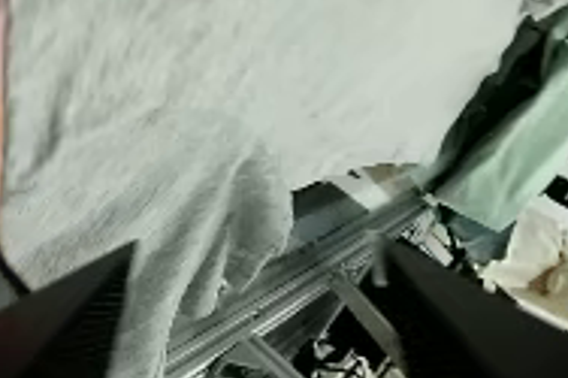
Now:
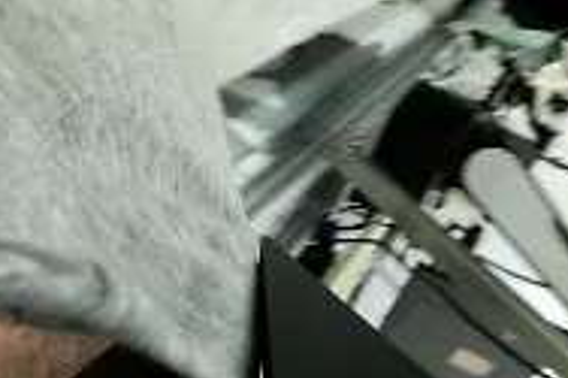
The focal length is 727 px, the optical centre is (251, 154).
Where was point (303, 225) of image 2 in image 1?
[290, 344]
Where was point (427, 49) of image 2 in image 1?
[407, 212]
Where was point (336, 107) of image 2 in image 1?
[336, 242]
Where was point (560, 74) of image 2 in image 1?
[505, 268]
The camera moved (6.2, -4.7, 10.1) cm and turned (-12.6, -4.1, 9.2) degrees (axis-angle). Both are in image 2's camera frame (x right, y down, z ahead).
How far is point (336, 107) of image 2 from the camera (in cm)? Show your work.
Same point in image 1: (336, 242)
Lens distortion: small
Without the rotation = (336, 242) rotated by (12.6, 4.1, -9.2) degrees = (389, 63)
Disparity in x = 389 − 336 = 53 px
Pixels from centre = 389 − 251 = 138 px
Depth = (focal length × move right − pixels from centre × move ahead) ÷ disparity = (727 × 6.2 − 138 × 10.1) ÷ 53 = (4507.4 − 1393.8) ÷ 53 = 3113.6 ÷ 53 = 58.7 cm
